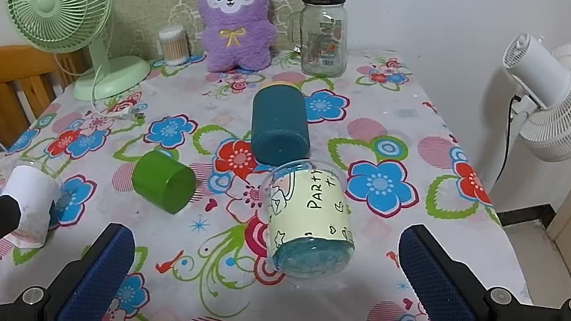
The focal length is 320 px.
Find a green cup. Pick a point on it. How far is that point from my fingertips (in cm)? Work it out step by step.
Where the fingertips would meet: pixel (268, 224), depth ≈ 12.9 cm
Green cup: pixel (163, 182), depth ≈ 28.9 cm
Forward = object depth − fingertip depth = 28.9 − 12.9 = 16.0 cm
Right of the fingertips ≈ -9.8 cm
Down from the fingertips ≈ 0.7 cm
Straight-line distance = √(forward² + right² + down²) = √(16.0² + (-9.8)² + 0.7²) = 18.8 cm
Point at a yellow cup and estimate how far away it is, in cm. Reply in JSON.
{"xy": [310, 224], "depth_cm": 21.3}
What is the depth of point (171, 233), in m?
0.292
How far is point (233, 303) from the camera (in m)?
0.230
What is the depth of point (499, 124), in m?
0.730
